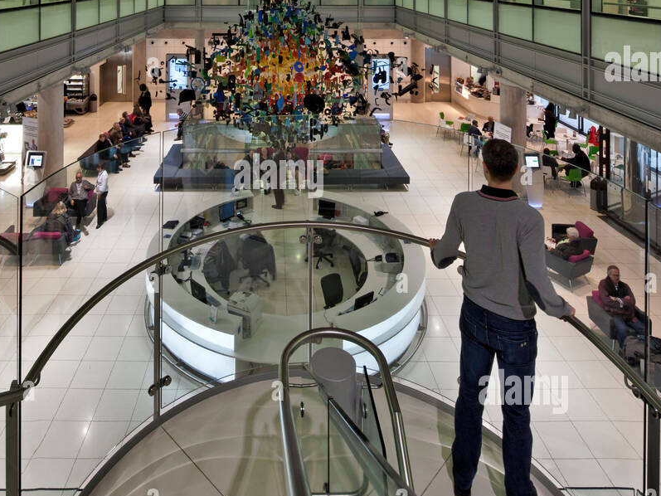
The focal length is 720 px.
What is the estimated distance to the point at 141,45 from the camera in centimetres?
3582

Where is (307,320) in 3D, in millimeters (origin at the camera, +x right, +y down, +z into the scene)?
(-274, 824, 8244)

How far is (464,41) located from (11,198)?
60.1 ft

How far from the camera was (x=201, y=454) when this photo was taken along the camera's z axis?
5.63 m

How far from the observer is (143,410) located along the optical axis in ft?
29.0

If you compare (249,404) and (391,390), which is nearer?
(391,390)

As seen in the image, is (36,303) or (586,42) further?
(586,42)

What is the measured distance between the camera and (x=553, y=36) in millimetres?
15744

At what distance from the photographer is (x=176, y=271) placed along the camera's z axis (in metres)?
9.68

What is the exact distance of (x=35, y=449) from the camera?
8.43 meters

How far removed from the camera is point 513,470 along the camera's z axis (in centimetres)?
421

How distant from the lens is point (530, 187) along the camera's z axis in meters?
7.26

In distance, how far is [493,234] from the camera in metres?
3.88

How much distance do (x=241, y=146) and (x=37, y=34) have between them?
22.3 feet

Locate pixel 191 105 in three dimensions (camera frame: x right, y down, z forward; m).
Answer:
(-6.40, -6.52, 32.32)

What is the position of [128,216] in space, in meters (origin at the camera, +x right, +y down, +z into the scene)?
(-3.21, -0.51, 11.22)

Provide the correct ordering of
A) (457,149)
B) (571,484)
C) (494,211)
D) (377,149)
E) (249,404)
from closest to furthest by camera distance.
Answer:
(494,211)
(249,404)
(571,484)
(457,149)
(377,149)

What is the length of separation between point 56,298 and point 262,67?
5134mm

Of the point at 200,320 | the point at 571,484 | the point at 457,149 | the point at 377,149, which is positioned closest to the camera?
the point at 571,484

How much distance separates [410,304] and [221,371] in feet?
11.5

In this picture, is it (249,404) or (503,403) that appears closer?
(503,403)

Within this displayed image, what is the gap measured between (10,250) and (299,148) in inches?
217

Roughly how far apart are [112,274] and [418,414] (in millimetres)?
6557
